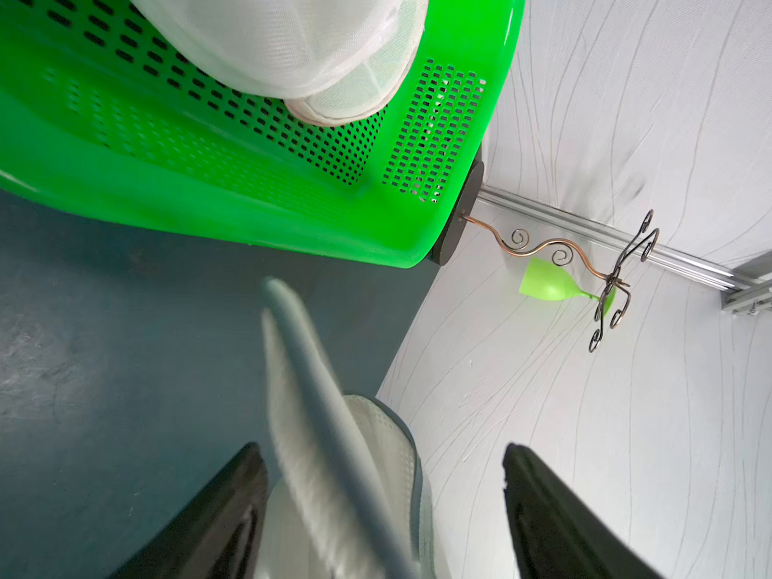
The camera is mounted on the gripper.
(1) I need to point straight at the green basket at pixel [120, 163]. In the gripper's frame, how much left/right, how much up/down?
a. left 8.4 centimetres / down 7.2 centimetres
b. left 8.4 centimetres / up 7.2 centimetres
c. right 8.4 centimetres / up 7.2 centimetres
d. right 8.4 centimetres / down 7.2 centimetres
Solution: b
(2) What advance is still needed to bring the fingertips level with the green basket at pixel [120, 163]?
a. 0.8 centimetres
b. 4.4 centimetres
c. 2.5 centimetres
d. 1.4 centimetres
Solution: b
